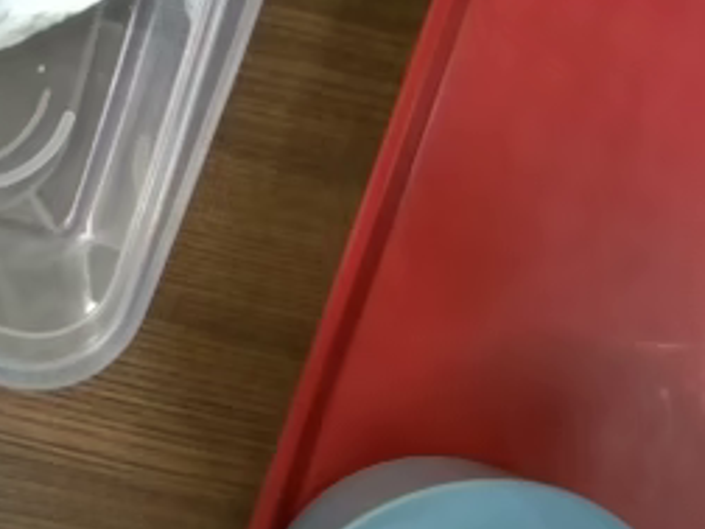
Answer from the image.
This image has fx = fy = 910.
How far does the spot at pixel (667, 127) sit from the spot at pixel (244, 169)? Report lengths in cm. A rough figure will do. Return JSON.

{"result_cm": 12}

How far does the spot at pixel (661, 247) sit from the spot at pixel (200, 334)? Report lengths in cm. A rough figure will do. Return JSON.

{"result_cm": 14}

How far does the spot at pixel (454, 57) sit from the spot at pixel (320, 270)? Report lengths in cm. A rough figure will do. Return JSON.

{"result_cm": 7}

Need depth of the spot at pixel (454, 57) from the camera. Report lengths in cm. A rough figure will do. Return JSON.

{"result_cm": 26}

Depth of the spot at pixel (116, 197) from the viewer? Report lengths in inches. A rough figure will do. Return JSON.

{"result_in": 10}

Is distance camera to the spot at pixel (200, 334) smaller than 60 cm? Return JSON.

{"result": true}

